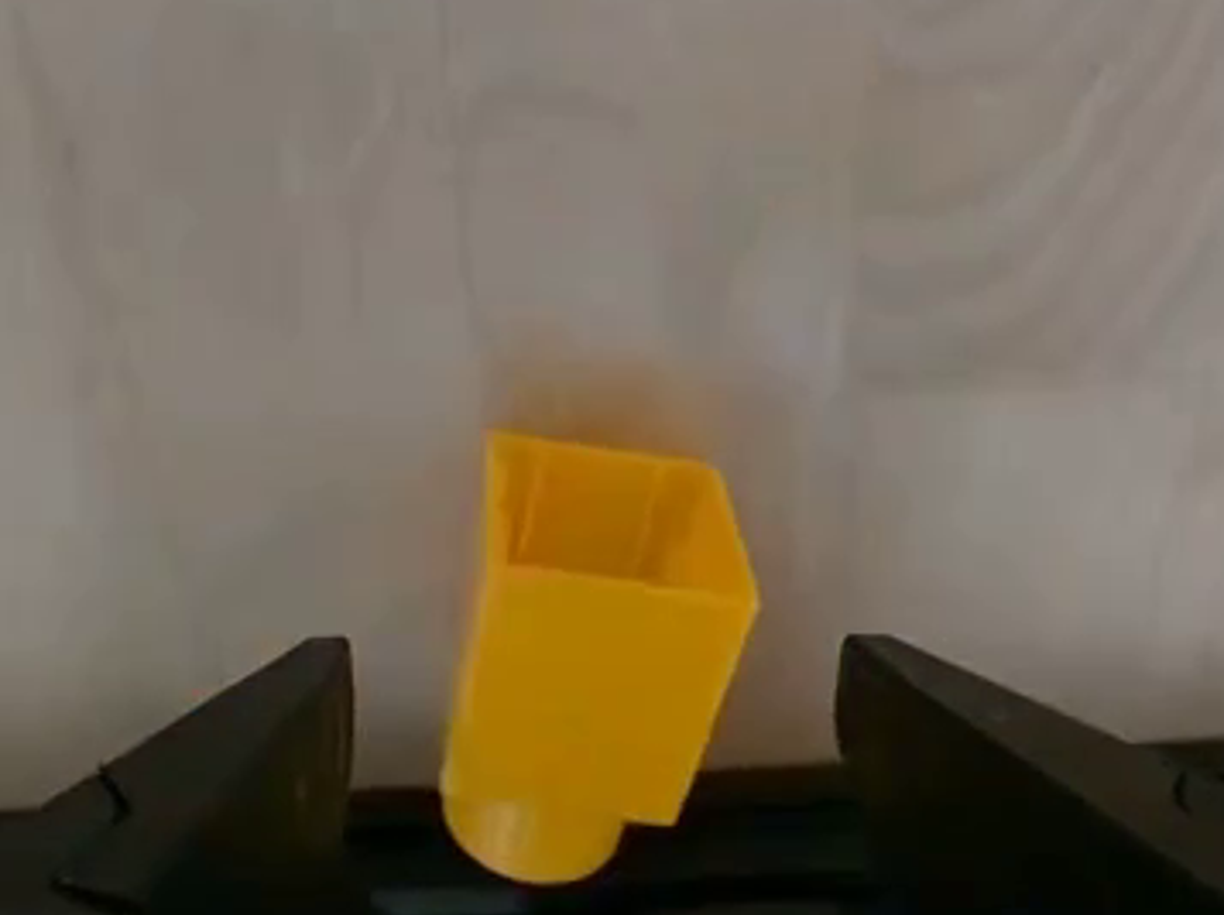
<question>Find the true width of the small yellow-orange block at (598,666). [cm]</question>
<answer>roughly 2.9cm</answer>
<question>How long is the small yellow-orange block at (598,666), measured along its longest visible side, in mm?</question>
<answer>close to 52mm</answer>
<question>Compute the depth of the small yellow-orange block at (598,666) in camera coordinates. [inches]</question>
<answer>Approximately 4.6in.</answer>
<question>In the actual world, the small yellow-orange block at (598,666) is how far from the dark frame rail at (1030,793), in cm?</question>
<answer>Looks like 5.1cm.</answer>
